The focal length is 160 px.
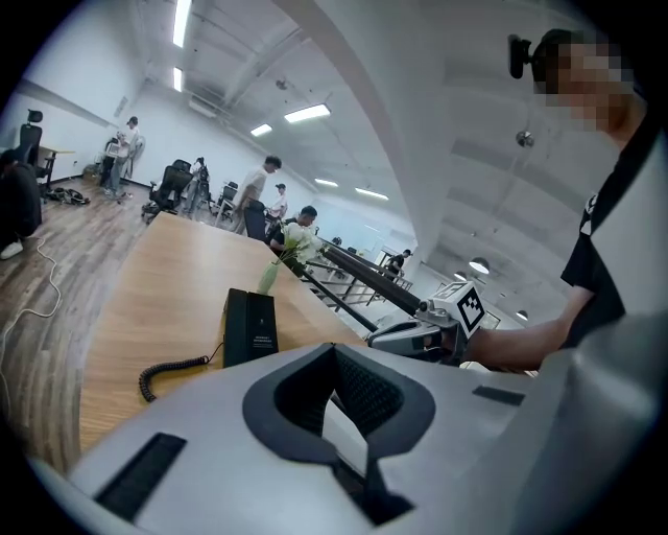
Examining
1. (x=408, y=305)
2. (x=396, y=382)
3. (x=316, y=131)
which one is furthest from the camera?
(x=316, y=131)

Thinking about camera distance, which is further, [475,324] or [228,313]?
[228,313]

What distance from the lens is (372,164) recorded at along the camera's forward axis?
3679 mm

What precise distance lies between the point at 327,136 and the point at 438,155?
2724 millimetres

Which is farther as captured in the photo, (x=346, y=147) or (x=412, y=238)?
(x=412, y=238)

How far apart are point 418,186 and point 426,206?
82.8 centimetres

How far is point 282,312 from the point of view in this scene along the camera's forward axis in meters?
0.54

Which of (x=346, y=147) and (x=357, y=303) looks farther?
(x=346, y=147)

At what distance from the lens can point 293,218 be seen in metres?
1.85

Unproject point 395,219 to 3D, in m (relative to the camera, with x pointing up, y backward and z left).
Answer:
(1.583, -4.900, -2.074)

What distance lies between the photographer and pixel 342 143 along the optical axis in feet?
11.03

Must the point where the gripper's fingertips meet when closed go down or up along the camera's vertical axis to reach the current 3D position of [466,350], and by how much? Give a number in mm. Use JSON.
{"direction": "down", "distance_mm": 71}

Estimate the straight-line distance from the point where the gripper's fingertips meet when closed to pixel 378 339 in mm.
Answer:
131

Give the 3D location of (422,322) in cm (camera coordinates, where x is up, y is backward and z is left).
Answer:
(-9.2, -23.6, -15.1)

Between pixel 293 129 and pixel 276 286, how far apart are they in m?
4.75

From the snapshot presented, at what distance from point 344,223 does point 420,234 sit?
2695 millimetres

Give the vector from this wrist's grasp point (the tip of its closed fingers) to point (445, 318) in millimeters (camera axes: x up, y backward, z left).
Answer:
(-24, -94, -163)

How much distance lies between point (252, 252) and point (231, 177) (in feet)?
16.70

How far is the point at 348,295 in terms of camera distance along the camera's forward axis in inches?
91.43

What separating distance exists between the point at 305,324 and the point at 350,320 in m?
2.12

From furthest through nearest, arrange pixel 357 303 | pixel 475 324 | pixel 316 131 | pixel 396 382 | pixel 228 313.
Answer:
pixel 316 131 → pixel 357 303 → pixel 228 313 → pixel 475 324 → pixel 396 382

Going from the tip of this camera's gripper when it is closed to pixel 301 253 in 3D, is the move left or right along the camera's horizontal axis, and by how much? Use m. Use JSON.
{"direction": "left", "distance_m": 0.110}

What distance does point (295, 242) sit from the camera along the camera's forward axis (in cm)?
51.3

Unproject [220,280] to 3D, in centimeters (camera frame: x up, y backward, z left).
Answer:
(-4.7, -49.9, 40.2)

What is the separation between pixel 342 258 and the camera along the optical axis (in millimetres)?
840

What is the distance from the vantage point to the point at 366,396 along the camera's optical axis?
2.66 inches

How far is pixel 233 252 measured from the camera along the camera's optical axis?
0.77 m
